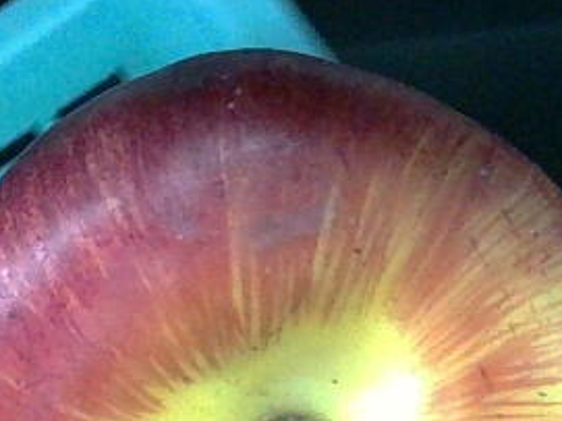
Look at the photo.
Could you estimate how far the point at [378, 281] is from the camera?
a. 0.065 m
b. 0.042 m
a. 0.065 m

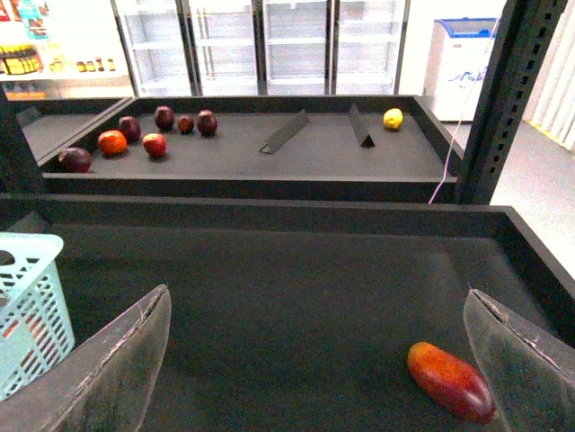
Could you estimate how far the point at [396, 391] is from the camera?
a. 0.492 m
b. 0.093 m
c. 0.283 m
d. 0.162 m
a. 0.492 m

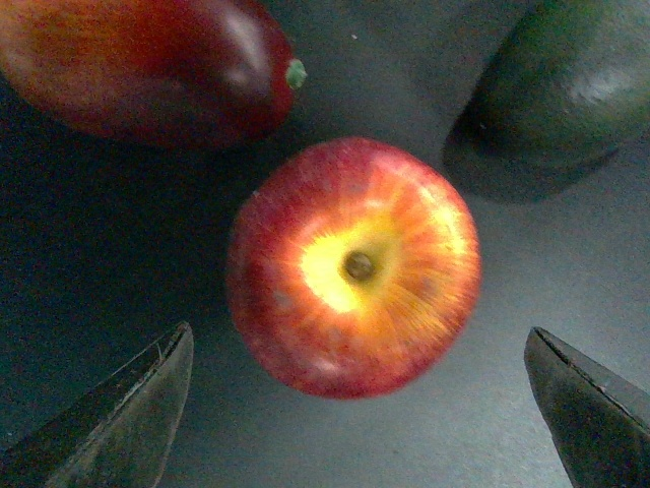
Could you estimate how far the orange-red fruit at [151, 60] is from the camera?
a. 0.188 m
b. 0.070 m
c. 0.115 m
c. 0.115 m

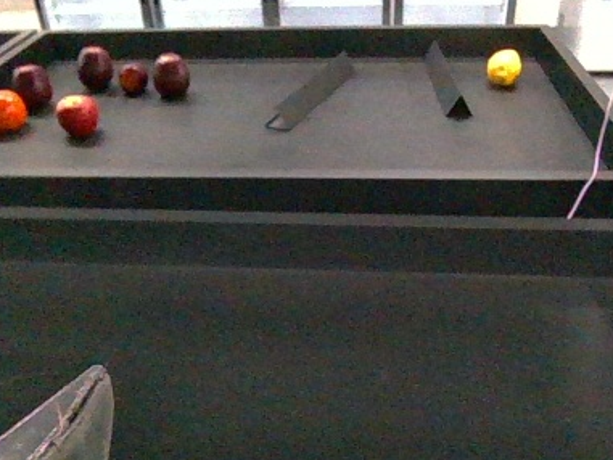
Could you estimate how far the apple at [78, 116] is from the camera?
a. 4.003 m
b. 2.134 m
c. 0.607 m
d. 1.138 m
d. 1.138 m

